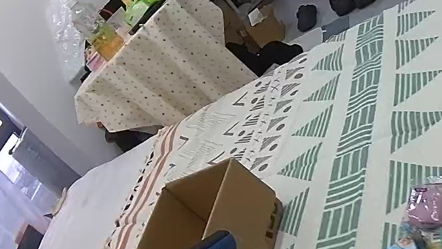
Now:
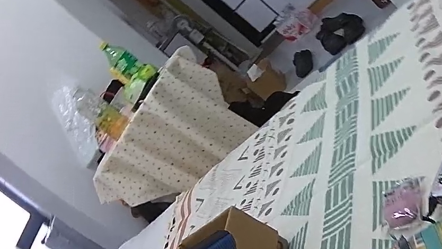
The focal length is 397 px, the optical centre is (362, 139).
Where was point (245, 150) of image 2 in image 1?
[242, 96]
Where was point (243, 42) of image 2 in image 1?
out of view
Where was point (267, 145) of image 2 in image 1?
[268, 95]
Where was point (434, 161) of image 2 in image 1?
out of view
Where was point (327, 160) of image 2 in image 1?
[337, 126]
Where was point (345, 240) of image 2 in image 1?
[353, 217]
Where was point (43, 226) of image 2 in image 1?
[13, 136]
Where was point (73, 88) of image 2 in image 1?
[72, 0]
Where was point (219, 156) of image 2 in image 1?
[210, 96]
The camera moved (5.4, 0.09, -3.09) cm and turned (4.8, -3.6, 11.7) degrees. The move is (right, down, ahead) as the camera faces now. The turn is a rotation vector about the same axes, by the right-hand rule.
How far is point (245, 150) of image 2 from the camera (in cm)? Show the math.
Match in image 1: (242, 96)
Lens distortion: small
With the camera's turn undone = (242, 96) rotated by (-4.8, 3.6, -11.7) degrees = (266, 152)
Parallax in x = 266 - 245 = 21 px
Pixels from centre = 266 - 362 = -96 px
Depth = (focal length * move right - pixels from centre * move ahead) / parallax = (397 * 5.4 - (-96) * (-3.09)) / 21 = (2143.8 - 296.64) / 21 = 1847.16 / 21 = 88.0 cm
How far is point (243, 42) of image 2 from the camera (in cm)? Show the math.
Match in image 1: out of view, so can't triangulate
Depth by eye ~ 350.2 cm
